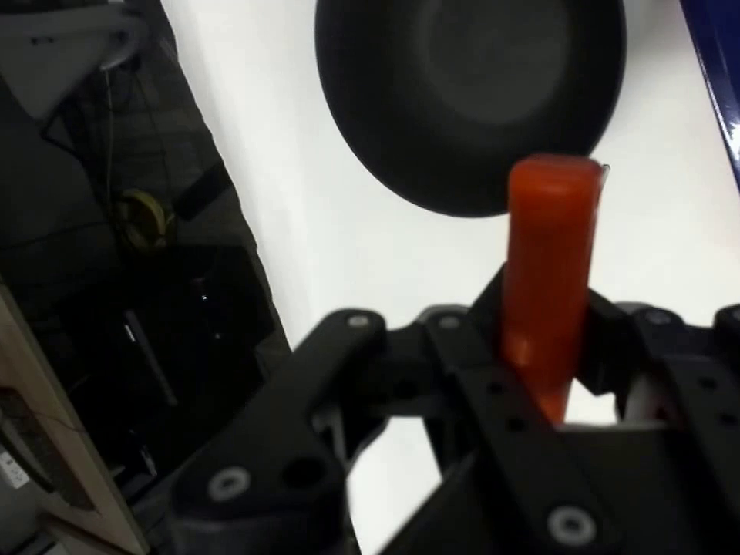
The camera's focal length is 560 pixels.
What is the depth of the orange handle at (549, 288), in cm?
13.4
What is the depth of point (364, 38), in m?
0.34
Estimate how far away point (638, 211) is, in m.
0.35
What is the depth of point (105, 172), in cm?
197.4
